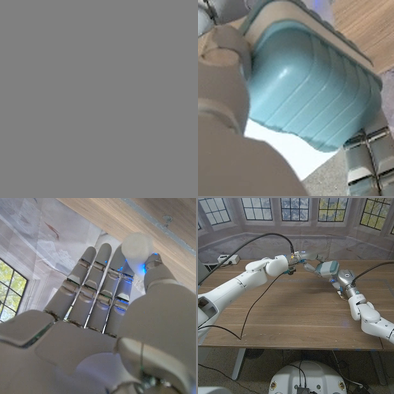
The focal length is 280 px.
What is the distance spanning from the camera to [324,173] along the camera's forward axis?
0.879 meters

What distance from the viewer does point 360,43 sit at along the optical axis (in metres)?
0.530

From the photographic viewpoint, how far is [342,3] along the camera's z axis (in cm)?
41.1

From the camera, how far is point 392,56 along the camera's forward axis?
0.587 metres

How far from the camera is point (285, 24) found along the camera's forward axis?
0.112m

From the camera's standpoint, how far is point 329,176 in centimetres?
88.2

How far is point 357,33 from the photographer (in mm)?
497
